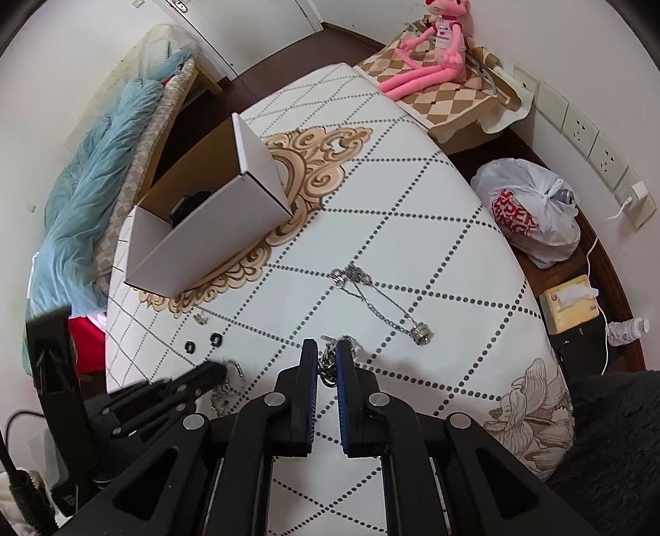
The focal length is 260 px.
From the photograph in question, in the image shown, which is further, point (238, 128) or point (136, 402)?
point (238, 128)

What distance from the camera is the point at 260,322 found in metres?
0.212

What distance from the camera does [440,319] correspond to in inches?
6.19

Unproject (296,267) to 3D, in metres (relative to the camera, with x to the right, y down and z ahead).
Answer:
(-0.028, -0.001, 0.217)

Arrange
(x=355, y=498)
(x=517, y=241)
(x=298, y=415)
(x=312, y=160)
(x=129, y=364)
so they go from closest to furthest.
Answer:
(x=298, y=415), (x=355, y=498), (x=312, y=160), (x=129, y=364), (x=517, y=241)

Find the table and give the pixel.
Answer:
(434, 229)

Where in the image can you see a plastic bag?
(528, 212)

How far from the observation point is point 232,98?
155.0 centimetres

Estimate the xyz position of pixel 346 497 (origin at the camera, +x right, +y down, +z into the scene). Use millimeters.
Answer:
(13, 160, 132)

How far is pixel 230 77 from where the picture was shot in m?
1.774

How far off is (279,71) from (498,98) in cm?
158.6

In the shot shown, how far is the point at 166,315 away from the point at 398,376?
27.1 cm

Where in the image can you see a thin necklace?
(370, 295)

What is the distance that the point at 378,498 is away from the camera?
125 mm

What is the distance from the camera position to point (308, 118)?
292 mm

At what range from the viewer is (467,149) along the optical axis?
24.97 inches

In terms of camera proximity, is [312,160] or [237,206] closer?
[237,206]

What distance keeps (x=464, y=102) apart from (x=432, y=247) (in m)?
0.543

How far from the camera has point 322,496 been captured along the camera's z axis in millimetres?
138

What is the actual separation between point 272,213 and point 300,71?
5.302 ft

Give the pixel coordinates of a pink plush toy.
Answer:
(434,45)

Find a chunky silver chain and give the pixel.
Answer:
(328, 368)
